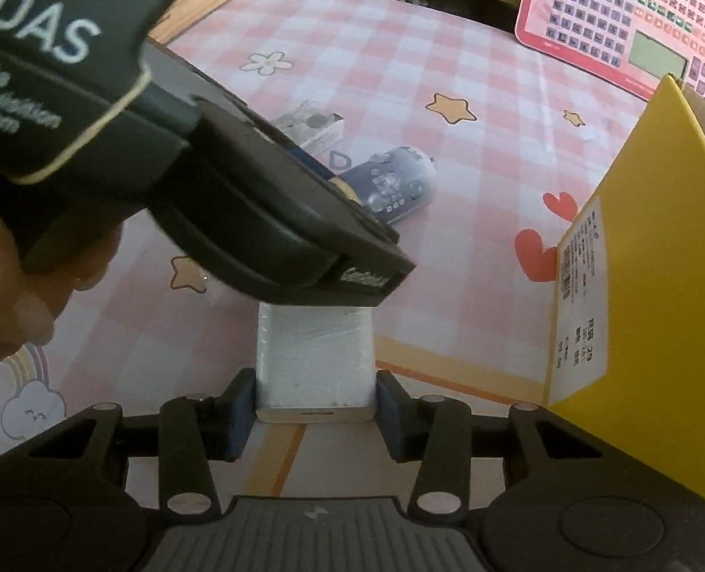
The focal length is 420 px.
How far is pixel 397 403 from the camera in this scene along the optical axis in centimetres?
10.7

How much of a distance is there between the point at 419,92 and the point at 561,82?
15.4cm

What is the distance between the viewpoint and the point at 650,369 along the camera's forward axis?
0.103 m

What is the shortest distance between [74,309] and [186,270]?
6.2cm

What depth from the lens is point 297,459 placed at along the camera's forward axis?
0.156 metres

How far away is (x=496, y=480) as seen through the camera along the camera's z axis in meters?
0.154

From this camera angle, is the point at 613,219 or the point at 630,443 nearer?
the point at 630,443

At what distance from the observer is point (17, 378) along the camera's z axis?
0.155 m

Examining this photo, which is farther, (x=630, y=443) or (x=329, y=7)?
(x=329, y=7)

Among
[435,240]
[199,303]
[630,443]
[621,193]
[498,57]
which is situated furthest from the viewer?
[498,57]

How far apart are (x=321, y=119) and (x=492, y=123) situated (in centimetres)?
12.3

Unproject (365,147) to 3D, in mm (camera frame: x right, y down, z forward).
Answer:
(9, -83, 246)

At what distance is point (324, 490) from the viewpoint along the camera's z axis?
0.150 meters

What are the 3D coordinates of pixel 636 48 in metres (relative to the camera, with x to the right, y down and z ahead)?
(0.297, -0.236, 0.310)

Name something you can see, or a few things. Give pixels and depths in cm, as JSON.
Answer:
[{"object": "white block", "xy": [315, 364], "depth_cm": 13.4}]

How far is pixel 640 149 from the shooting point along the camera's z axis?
0.450 feet

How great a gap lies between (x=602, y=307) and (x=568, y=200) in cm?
11.8

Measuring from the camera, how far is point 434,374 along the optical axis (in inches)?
7.02
